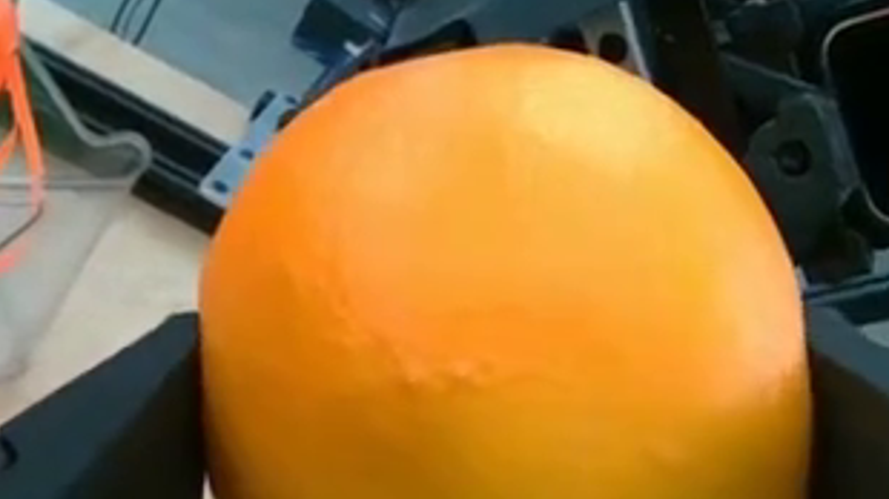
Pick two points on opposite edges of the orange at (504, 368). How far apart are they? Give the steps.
Physical size ≈ 5.8 cm
Edge pixels: (205, 368), (804, 368)
Apparent size = 804 - 205 = 599 px
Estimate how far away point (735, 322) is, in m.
0.084
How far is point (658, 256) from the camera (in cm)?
8.4
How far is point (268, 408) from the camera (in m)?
0.087
